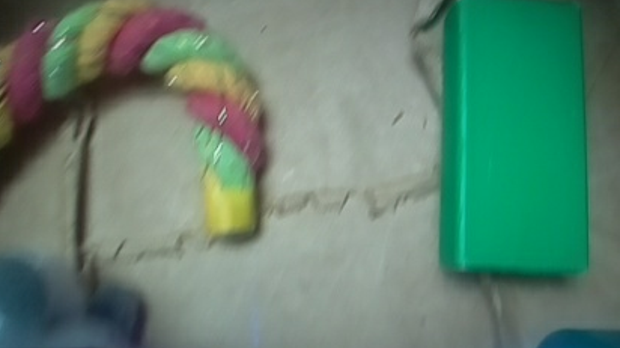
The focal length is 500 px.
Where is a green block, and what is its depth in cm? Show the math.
Location: (515, 134)
Endpoints: (441, 134), (586, 134)
Apparent size = 586 − 441 = 145 px
True size ≈ 3.1 cm
Depth = focal length × true size ÷ apparent size = 500 × 3.1 ÷ 145 = 10.7 cm
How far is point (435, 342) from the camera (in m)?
0.120
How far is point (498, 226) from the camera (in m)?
0.102
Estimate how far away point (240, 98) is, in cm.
12.0
